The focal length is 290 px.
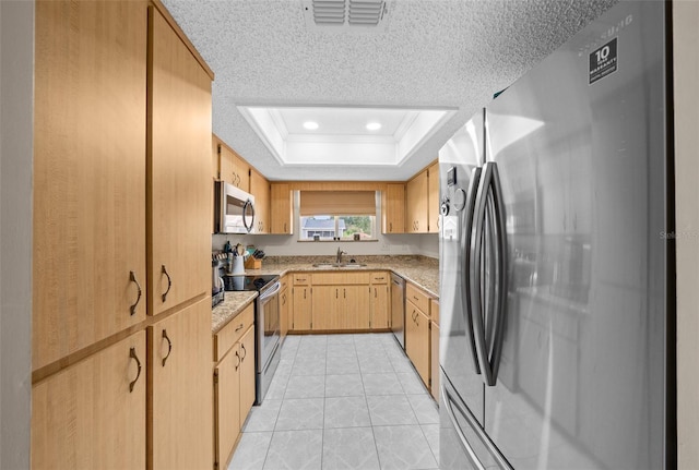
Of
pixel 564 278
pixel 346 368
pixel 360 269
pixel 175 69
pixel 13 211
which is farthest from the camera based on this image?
pixel 360 269

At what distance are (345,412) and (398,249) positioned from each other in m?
2.87

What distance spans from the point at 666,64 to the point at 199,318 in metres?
1.55

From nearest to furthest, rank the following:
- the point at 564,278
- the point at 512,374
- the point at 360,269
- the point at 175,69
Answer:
the point at 564,278 < the point at 512,374 < the point at 175,69 < the point at 360,269

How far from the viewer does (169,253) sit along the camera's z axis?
1000mm

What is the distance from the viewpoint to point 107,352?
2.39 ft

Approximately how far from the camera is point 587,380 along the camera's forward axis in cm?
65

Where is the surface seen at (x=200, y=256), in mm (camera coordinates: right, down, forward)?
(-643, 94, 1249)

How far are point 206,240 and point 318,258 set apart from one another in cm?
332

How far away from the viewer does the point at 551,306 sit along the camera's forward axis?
2.39 feet

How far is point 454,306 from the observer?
1.24 metres

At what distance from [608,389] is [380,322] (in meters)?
3.45

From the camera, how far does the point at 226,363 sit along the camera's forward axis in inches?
64.0

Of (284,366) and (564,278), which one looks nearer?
(564,278)

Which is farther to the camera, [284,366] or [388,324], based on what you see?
[388,324]

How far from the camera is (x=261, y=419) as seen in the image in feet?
6.91

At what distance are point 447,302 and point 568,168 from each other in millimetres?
809

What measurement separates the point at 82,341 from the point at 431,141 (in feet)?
8.03

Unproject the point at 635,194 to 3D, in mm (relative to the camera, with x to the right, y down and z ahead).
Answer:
(546, -77, 553)

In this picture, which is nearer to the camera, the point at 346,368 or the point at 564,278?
the point at 564,278

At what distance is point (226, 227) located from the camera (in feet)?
7.48

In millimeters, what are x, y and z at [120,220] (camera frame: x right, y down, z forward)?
(-610, -38, 771)

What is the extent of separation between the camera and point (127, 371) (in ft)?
2.64
